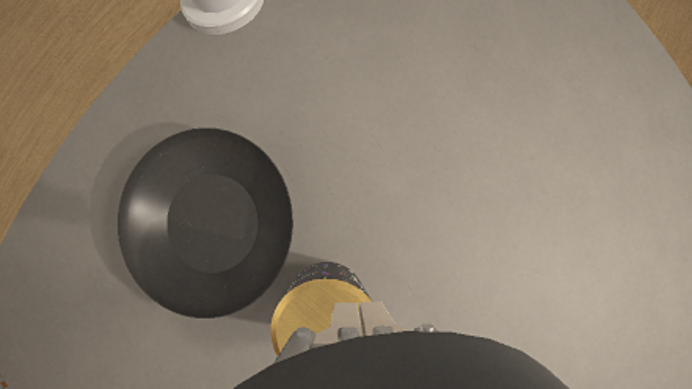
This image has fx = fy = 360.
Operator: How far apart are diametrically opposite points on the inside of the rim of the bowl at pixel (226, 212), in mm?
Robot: 159
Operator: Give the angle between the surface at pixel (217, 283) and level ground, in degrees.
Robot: 38
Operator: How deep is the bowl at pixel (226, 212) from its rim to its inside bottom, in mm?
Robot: 34
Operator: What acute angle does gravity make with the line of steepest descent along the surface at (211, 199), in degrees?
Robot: 90
